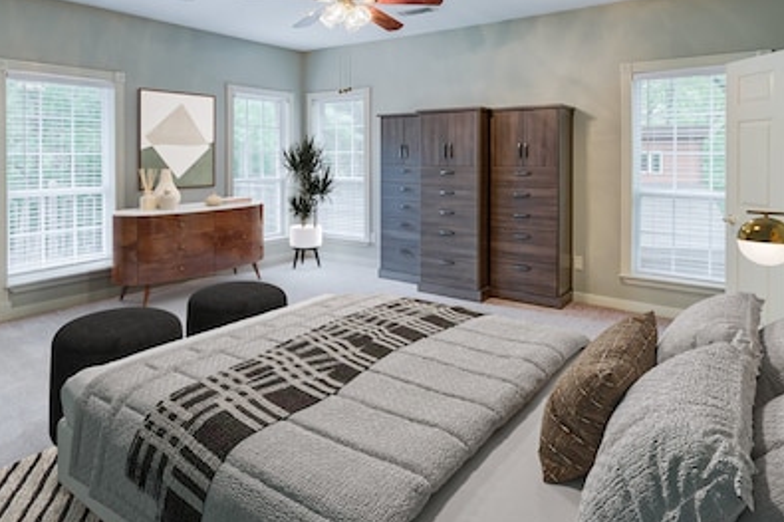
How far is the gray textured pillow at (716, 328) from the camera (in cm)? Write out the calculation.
Endpoints: (659, 334), (760, 320)
Physical size ≈ 30.4 cm
Size in pixels = √((760 - 659)² + (334 - 320)²) = 102 px
Focal length ≈ 560 px
Distance from the camera = focal length · physical size / size in pixels = 560 · 30.4 / 102 = 166.9 cm
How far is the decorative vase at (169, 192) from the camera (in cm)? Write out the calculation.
Endpoints: (165, 168), (169, 210)
Physical size ≈ 39.9 cm
Size in pixels = √((169 - 165)² + (210 - 168)²) = 42 px
Distance from the camera = focal length · physical size / size in pixels = 560 · 39.9 / 42 = 532.0 cm
